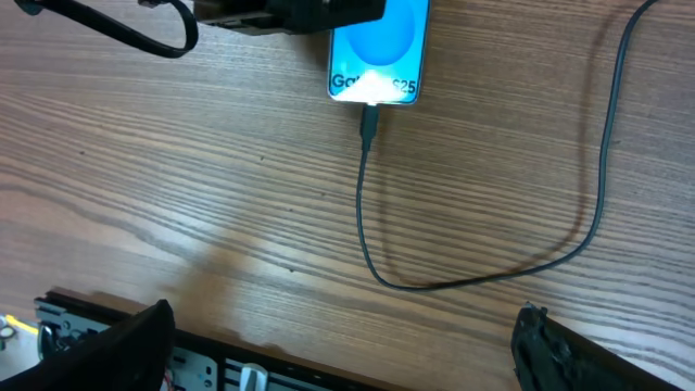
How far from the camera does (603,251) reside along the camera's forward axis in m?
0.271

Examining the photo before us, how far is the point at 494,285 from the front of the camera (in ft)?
0.979

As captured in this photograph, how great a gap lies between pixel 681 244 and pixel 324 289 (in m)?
0.284

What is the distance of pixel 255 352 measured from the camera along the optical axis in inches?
14.95

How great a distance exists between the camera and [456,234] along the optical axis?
11.56 inches

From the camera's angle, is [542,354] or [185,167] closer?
[542,354]

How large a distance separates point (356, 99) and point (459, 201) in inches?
4.58

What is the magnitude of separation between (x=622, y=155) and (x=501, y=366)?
20.4cm

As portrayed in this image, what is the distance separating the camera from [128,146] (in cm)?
34.6

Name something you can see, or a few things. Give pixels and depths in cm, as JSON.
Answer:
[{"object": "phone", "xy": [374, 49], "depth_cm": 26.2}]

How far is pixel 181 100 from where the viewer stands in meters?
0.318

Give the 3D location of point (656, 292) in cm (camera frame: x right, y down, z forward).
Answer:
(24.1, 7.6, 27.0)

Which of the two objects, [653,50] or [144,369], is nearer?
[144,369]

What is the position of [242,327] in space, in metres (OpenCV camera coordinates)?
(-0.108, 0.142, 0.375)

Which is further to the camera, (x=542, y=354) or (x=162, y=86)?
(x=162, y=86)

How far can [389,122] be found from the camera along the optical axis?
0.282 meters

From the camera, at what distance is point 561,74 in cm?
24.6

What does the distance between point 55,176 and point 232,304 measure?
238mm
